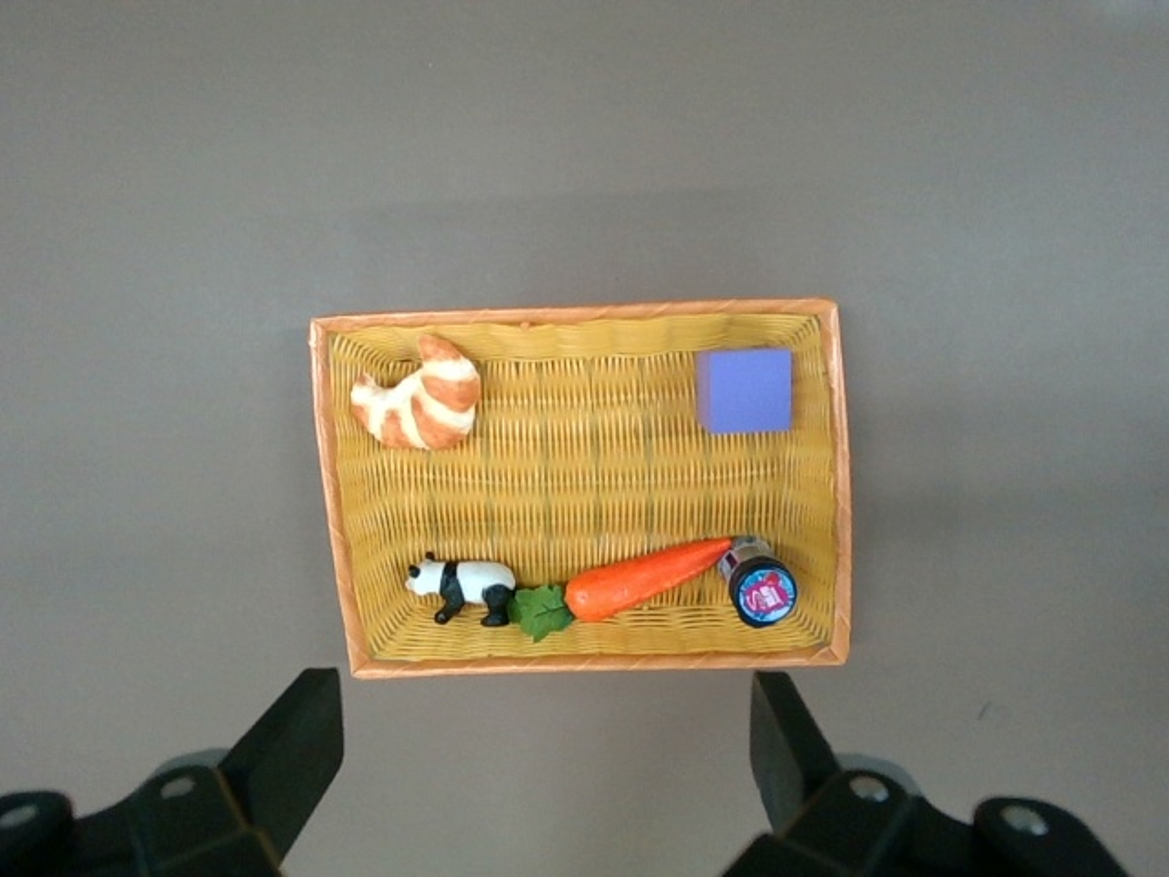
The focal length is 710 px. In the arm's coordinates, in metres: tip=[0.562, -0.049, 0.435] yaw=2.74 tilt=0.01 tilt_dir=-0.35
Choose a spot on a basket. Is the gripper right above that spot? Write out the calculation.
Basket: at (587, 466)
Spot straight below the gripper: (585, 474)
Error right in the image ≈ 0.001 m
Error up in the image ≈ 0.007 m
Image right, in the arm's axes = (cos(yaw), sin(yaw)) = (cos(2.74), sin(2.74)) = (-0.920, 0.391)
Image up, in the arm's axes = (-sin(yaw), cos(yaw)) = (-0.391, -0.920)
Move = error right × image right + error up × image up = 0.001 × (-0.920, 0.391) + 0.007 × (-0.391, -0.920) = (-0.004, -0.006) m
Goal = tip + move = (0.562, -0.049) + (-0.004, -0.006) = (0.558, -0.055) m
Distance to move = √((-0.004)² + (-0.006)²) = 0.007 m
Lined up (within 0.02 m)? 0.007 < 0.02, so yes
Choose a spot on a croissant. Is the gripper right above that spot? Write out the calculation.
Croissant: at (424, 412)
Spot straight below the gripper: (585, 474)
Error right in the image ≈ -0.121 m
Error up in the image ≈ 0.058 m
Image right, in the arm's axes = (cos(yaw), sin(yaw)) = (cos(2.74), sin(2.74)) = (-0.920, 0.391)
Image up, in the arm's axes = (-sin(yaw), cos(yaw)) = (-0.391, -0.920)
Move = error right × image right + error up × image up = -0.121 × (-0.920, 0.391) + 0.058 × (-0.391, -0.920) = (0.089, -0.101) m
Goal = tip + move = (0.562, -0.049) + (0.089, -0.101) = (0.651, -0.150) m
Distance to move = √(0.089² + (-0.101)²) = 0.135 m
Lined up (within 0.02 m)? 0.135 ≥ 0.02, so no
